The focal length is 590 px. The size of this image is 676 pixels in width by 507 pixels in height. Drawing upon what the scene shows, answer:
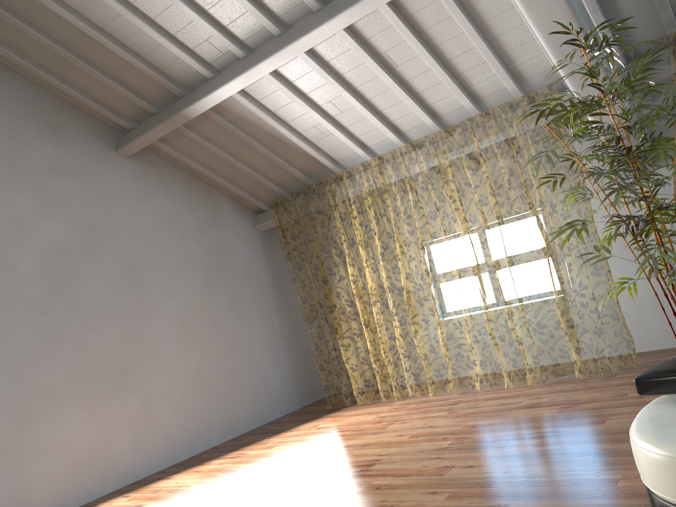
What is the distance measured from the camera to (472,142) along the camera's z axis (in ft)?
43.7

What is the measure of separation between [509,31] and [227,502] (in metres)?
4.22

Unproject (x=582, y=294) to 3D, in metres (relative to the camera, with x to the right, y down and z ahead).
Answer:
(4.89, 0.83, 11.71)

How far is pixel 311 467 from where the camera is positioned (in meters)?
4.40

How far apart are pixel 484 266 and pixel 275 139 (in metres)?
8.67

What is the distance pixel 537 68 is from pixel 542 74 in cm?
10

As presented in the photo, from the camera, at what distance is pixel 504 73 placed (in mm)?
5152

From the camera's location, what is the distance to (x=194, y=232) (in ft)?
22.1

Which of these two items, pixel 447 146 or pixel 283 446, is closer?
pixel 283 446

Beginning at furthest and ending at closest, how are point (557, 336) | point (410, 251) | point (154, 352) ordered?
point (410, 251) → point (557, 336) → point (154, 352)

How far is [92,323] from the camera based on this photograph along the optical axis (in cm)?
547

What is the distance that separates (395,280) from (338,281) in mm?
1932

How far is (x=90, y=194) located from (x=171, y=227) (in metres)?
0.96

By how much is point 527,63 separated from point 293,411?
187 inches

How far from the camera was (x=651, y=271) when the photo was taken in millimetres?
3896

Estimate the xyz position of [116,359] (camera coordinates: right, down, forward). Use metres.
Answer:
(-2.11, 1.01, 5.58)

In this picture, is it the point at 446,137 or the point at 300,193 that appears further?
the point at 300,193

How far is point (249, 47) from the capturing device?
16.7 ft

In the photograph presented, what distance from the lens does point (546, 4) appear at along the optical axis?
3.88m

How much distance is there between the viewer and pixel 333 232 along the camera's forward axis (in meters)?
17.0

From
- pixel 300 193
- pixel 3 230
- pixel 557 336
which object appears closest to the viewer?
pixel 3 230

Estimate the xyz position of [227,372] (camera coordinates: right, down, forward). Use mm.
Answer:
(-1248, 1344, 6605)

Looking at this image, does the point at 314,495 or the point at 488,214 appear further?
the point at 488,214
